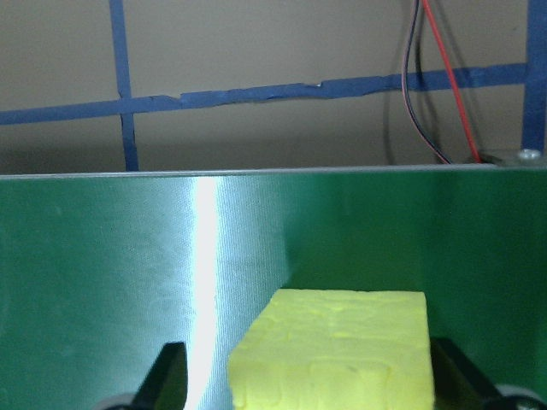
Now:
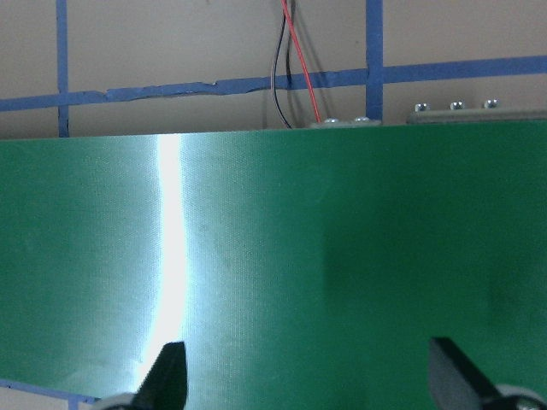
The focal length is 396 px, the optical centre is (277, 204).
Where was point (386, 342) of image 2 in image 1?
out of view
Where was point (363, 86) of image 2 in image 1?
[521, 86]
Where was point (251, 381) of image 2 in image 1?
out of view
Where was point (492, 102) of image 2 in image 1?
out of view
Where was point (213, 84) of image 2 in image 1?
[317, 85]
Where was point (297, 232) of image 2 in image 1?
[484, 297]
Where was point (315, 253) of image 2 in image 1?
[509, 322]
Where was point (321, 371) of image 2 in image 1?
out of view
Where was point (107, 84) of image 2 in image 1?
[180, 87]
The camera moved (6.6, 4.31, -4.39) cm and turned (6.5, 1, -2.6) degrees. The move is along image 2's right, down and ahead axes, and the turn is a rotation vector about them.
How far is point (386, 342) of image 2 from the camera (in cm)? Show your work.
In image 1: out of view, so can't triangulate
Depth ≈ 18.4 cm
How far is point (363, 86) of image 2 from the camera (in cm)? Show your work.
In image 1: (521, 86)
Lens distortion: small
With the camera's turn undone = (521, 86) rotated by (-6.5, -1, 2.6) degrees = (510, 145)
Shift in x = 510 − 363 = 147 px
Pixels from centre = 510 − 277 = 233 px
Depth = (focal length × move right − pixels from centre × move ahead) / shift = (396 × 6.6 − 233 × (-4.39)) / 147 = (2613.6 − (-1022.87)) / 147 = 3636.47 / 147 = 24.7 cm
